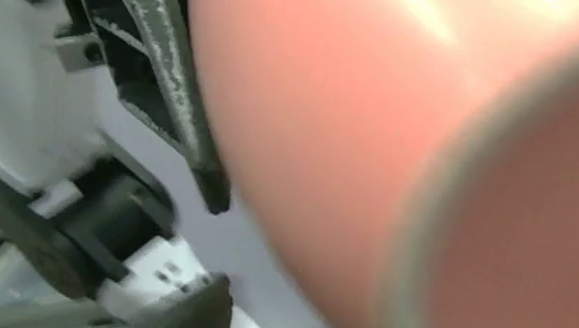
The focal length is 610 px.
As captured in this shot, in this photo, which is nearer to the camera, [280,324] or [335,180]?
[335,180]

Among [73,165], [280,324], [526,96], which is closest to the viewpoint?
[526,96]

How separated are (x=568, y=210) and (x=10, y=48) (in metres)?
0.35

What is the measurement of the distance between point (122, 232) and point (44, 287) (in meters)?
0.79

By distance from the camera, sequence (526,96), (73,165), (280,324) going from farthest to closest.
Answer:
(280,324) > (73,165) > (526,96)

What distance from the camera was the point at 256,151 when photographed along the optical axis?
0.08m

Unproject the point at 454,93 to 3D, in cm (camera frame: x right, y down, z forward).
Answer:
(1.4, -0.6, 5.1)

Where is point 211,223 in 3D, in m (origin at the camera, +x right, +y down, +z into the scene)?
(-0.088, 0.070, 0.736)

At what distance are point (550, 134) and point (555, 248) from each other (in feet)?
0.05

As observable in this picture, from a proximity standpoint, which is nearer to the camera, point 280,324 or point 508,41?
point 508,41

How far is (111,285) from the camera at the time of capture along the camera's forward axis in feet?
1.44

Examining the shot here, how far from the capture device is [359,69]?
62mm

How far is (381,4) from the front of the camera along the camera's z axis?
6.3 cm

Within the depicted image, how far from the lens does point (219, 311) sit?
141 millimetres

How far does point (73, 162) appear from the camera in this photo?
0.44 meters

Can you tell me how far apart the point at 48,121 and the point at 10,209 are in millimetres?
79

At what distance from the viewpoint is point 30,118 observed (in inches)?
15.60

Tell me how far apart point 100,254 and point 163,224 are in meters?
0.05

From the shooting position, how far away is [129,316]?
449 mm

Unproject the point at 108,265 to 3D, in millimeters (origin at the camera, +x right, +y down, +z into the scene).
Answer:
(-119, 69, 434)

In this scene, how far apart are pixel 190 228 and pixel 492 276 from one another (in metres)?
0.71

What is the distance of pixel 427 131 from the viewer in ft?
0.17
